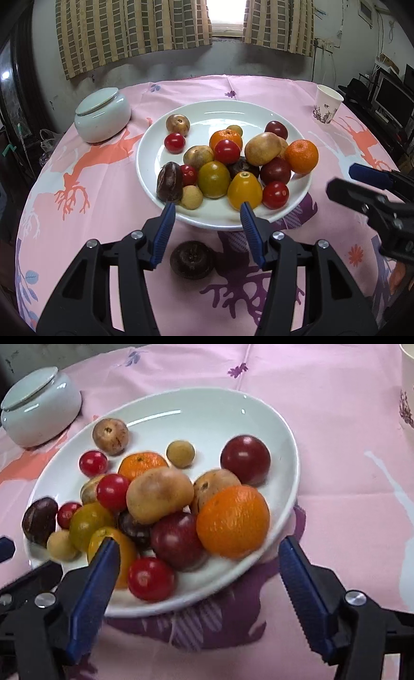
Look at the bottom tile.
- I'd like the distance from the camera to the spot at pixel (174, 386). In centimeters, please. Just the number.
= 36.0
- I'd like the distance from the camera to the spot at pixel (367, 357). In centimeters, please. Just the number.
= 30.5
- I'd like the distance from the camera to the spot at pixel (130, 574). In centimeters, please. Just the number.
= 17.4
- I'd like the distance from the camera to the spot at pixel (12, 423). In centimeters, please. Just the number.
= 34.1
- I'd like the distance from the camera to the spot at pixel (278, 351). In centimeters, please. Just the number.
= 35.9
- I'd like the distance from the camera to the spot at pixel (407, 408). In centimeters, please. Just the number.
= 21.4
